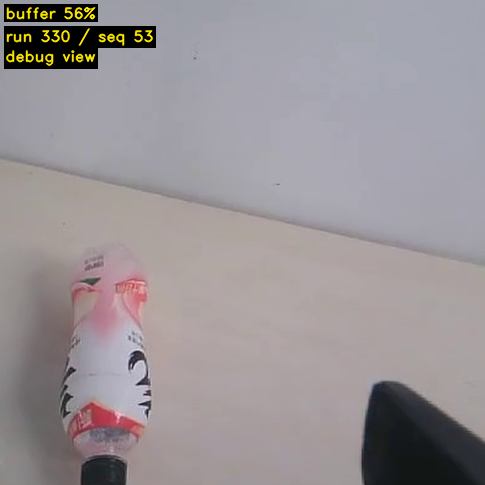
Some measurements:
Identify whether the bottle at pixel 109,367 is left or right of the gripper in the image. Left.
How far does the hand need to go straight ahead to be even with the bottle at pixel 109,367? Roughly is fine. Approx. 29 centimeters.
